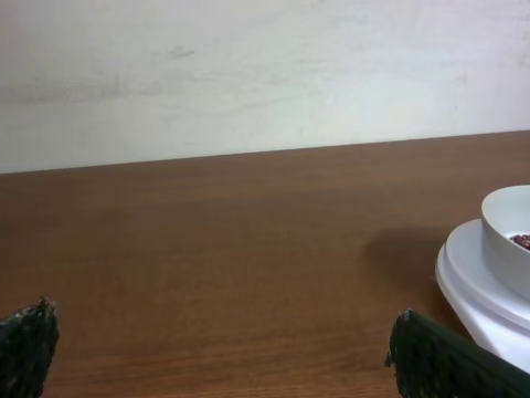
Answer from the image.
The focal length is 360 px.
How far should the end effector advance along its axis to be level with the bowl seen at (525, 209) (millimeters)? Approximately 201 mm.
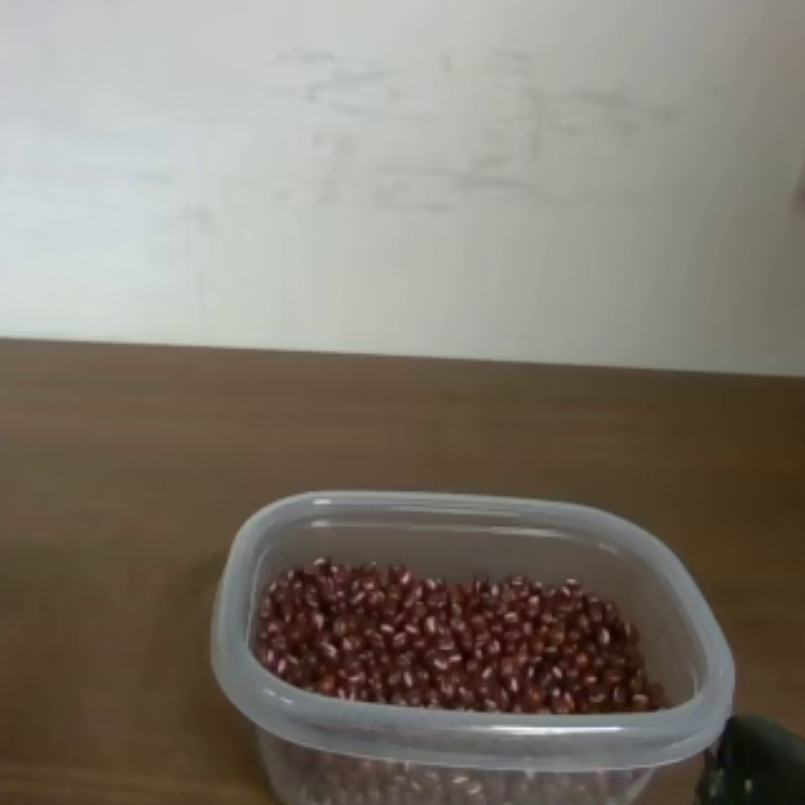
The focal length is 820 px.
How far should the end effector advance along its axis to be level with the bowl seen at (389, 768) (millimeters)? Approximately 107 mm.
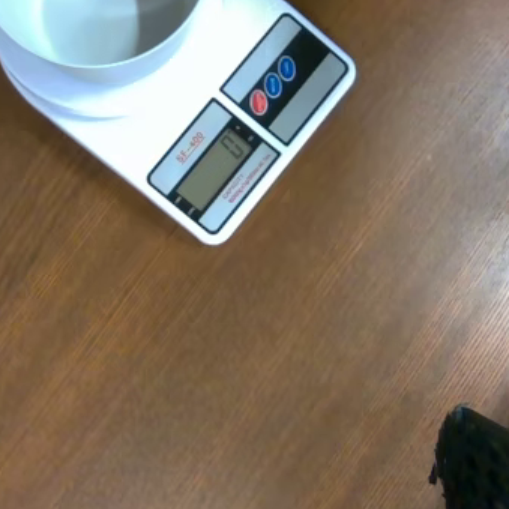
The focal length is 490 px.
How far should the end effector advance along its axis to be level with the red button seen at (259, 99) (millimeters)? Approximately 248 mm.
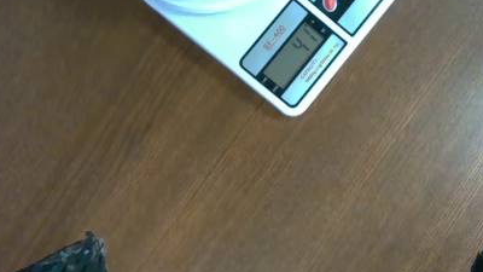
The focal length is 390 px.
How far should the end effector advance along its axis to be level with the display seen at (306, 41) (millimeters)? Approximately 231 mm.
